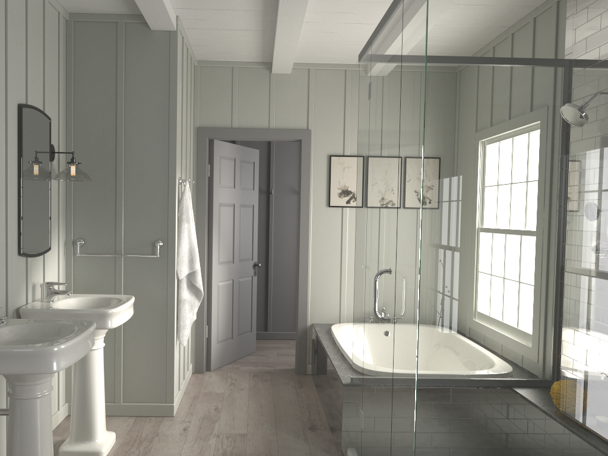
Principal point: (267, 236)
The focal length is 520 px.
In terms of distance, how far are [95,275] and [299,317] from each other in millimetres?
1875

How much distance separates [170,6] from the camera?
3.36m

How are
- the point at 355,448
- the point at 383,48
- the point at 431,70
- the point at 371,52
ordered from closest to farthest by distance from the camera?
the point at 431,70 → the point at 383,48 → the point at 371,52 → the point at 355,448

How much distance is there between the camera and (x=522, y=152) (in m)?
1.82

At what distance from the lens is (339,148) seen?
4677mm

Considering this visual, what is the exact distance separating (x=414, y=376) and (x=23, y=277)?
2.22 metres

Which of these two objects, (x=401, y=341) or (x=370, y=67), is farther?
(x=370, y=67)

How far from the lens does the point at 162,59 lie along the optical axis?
3.61 meters

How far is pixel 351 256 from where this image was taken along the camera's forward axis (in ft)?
15.5

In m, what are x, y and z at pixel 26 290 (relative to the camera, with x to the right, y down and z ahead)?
(-1.39, 0.31, 3.02)

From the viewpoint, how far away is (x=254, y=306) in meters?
5.43

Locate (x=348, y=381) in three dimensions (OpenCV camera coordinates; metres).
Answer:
(0.48, 0.86, 3.10)

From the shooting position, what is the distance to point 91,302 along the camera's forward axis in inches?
131

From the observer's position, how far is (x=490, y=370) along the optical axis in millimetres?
1850

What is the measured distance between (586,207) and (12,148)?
268cm

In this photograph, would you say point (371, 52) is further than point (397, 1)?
Yes

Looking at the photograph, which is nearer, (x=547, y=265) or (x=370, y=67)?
(x=547, y=265)

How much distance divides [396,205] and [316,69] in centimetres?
285

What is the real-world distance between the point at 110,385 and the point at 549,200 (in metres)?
3.04

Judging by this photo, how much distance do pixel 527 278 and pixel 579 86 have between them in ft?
2.25

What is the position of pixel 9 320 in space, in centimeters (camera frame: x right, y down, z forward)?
(-126, 41, 257)

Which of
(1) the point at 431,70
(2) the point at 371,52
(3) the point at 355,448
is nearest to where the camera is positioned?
(1) the point at 431,70

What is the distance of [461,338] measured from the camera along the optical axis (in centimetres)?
184
